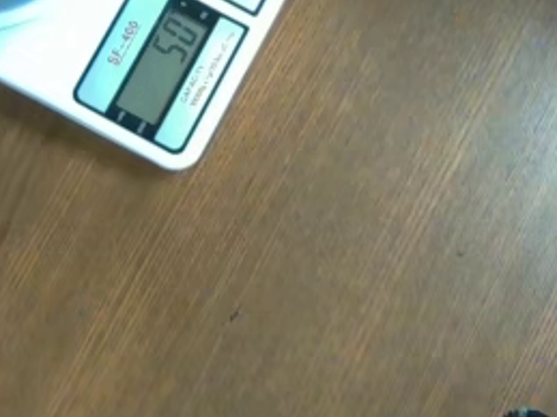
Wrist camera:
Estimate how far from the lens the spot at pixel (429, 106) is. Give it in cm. Around 33.7cm.
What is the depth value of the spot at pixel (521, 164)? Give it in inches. Around 13.3in.
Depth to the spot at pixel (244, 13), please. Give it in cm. Around 32.0cm.
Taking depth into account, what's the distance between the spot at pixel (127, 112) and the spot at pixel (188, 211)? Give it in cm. Around 5.3cm.
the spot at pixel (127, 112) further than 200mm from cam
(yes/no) Yes.
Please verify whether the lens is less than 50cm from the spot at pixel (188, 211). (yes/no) Yes.
